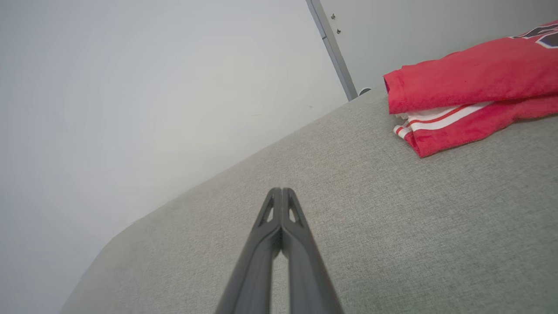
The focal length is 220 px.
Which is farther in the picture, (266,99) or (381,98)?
(266,99)

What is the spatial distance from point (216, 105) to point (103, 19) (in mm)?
318

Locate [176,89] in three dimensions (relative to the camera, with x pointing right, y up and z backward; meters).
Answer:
(-0.284, 0.233, -0.593)

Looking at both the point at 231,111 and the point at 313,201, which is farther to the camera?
the point at 231,111

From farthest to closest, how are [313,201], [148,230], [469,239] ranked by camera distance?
[148,230] → [313,201] → [469,239]

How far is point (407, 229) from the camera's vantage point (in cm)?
17.5

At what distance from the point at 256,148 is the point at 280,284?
546 millimetres

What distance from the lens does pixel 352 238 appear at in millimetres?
194

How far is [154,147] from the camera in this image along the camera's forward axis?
69.5cm

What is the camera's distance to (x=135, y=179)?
768mm

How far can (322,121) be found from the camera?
41.0cm

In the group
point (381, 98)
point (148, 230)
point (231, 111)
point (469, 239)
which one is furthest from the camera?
point (231, 111)

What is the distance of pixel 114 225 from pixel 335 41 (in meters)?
1.043

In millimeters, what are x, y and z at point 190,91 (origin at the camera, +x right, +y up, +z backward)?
(-246, 228, -598)

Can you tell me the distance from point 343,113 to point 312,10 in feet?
1.000

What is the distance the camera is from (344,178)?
25.0cm

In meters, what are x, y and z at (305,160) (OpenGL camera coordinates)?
(0.040, 0.020, -0.321)

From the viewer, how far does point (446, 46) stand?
1.953 feet

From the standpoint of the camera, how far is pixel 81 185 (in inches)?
30.30

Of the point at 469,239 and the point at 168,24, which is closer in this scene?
the point at 469,239

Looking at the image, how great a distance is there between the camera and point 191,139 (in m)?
0.682

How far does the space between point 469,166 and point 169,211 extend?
0.520m

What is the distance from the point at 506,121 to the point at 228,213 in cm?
33.8
